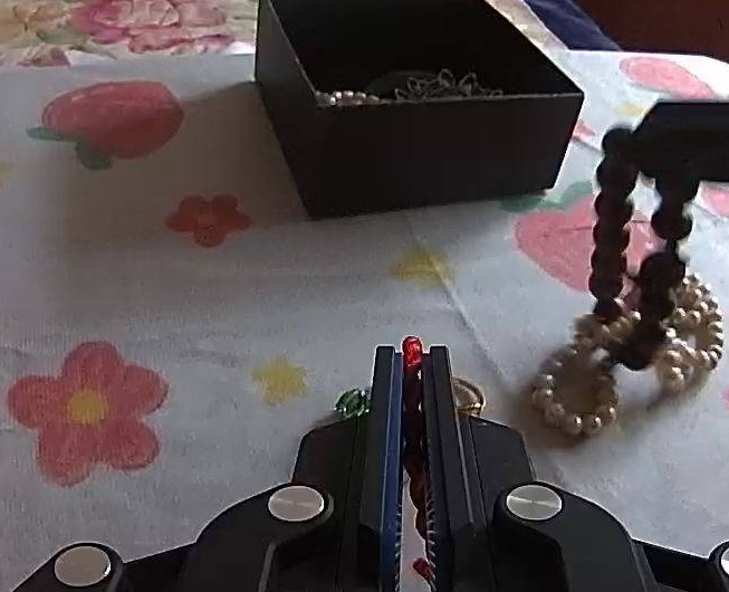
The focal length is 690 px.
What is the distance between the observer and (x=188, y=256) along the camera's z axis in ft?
0.887

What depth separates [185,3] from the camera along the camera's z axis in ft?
3.564

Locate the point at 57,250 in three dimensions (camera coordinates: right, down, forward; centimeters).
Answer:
(-12.6, -1.5, 26.2)

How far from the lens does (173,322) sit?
246mm

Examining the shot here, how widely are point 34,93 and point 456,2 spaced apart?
0.813ft

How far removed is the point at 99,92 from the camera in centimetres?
34.7

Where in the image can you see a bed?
(145, 287)

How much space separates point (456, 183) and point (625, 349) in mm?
115

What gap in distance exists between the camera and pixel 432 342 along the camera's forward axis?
0.255 metres

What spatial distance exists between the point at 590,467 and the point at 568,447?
0.011m

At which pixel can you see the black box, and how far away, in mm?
(413, 108), 267 mm

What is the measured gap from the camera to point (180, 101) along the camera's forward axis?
1.150ft

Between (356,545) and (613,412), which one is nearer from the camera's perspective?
(356,545)

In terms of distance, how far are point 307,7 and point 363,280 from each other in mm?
167

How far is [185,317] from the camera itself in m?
0.249

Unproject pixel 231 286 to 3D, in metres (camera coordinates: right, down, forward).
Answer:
(-0.051, -0.003, 0.263)

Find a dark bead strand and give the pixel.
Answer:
(620,237)

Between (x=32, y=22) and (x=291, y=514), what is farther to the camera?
(x=32, y=22)

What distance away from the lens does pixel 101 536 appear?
0.185 meters

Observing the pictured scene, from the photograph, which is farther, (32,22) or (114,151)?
(32,22)
